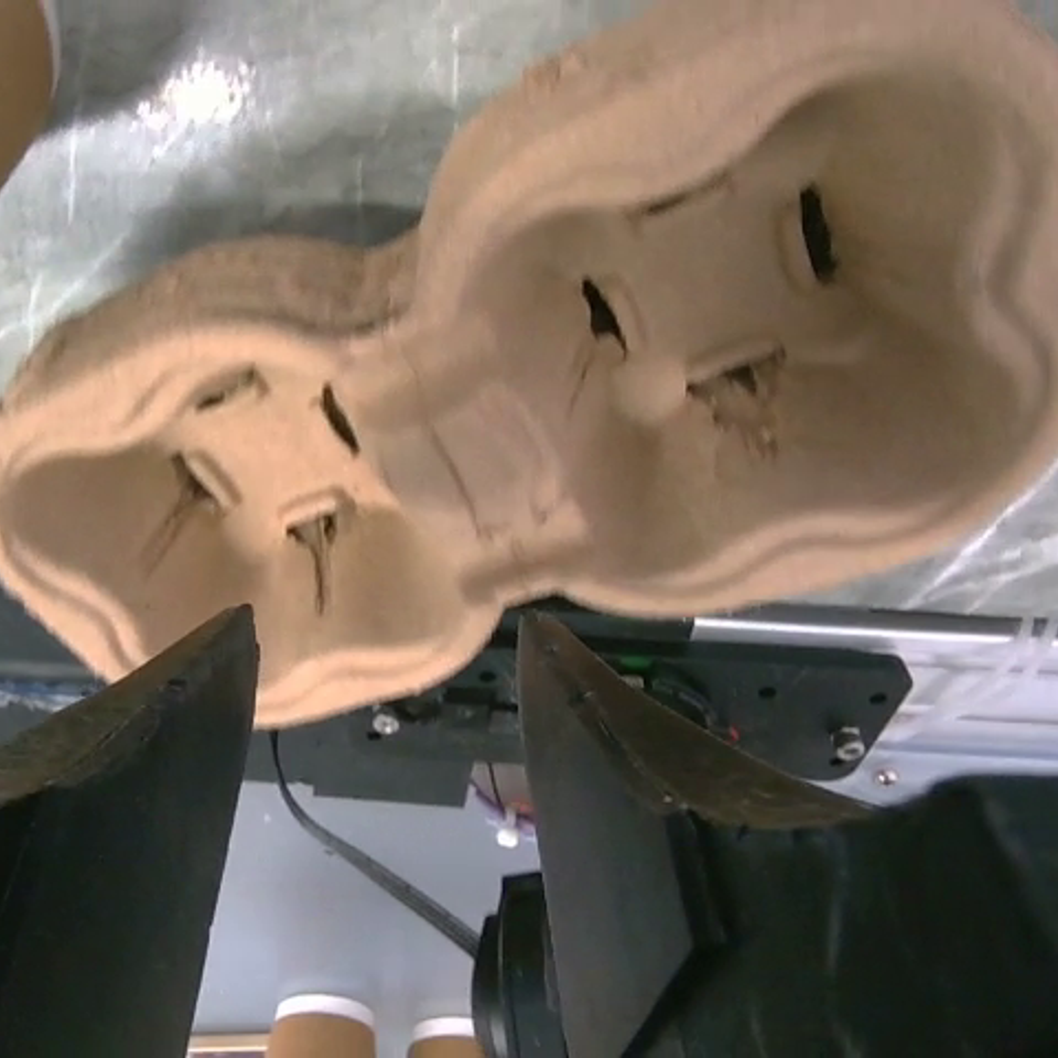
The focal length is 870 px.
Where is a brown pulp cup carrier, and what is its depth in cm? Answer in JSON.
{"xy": [728, 329], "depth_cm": 18.8}
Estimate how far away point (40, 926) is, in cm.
6.4
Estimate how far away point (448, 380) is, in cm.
15.7
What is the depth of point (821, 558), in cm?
17.0
